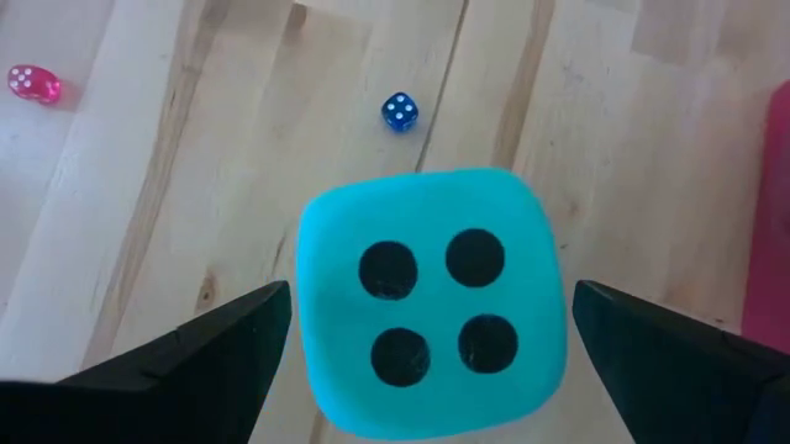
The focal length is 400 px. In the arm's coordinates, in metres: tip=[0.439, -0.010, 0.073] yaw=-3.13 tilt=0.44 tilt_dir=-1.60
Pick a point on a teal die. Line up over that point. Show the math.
Teal die: pixel (431, 302)
Spot straight below the gripper: (435, 295)
Gap right in the picture: about -0.001 m
Gap up in the picture: about -0.002 m
Picture right, in the arm's axes = (cos(yaw), sin(yaw)) = (cos(-3.13), sin(-3.13)) = (-1.000, -0.012)
Picture up, in the arm's axes = (-sin(yaw), cos(yaw)) = (0.012, -1.000)
Move = gap right * picture right + gap up * picture up = -0.001 * (-1.000, -0.012) + (-0.002) * (0.012, -1.000) = (0.001, 0.002) m
Goal = tip + move = (0.439, -0.010) + (0.001, 0.002) = (0.440, -0.008) m
Length of the move = sqrt(0.001^2 + 0.002^2) = 0.002 m
Lined up already (within 0.02 m)? 0.002 < 0.02, so yes
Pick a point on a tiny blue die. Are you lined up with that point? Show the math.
Tiny blue die: pixel (398, 111)
Spot straight below the gripper: (435, 295)
Gap right in the picture: about -0.009 m
Gap up in the picture: about 0.079 m
Picture right, in the arm's axes = (cos(yaw), sin(yaw)) = (cos(-3.13), sin(-3.13)) = (-1.000, -0.012)
Picture up, in the arm's axes = (-sin(yaw), cos(yaw)) = (0.012, -1.000)
Move = gap right * picture right + gap up * picture up = -0.009 * (-1.000, -0.012) + 0.079 * (0.012, -1.000) = (0.010, -0.079) m
Goal = tip + move = (0.439, -0.010) + (0.010, -0.079) = (0.449, -0.089) m
Length of the move = sqrt(0.010^2 + (-0.079)^2) = 0.080 m
Lined up (within 0.02 m)? 0.080 >= 0.02, so no
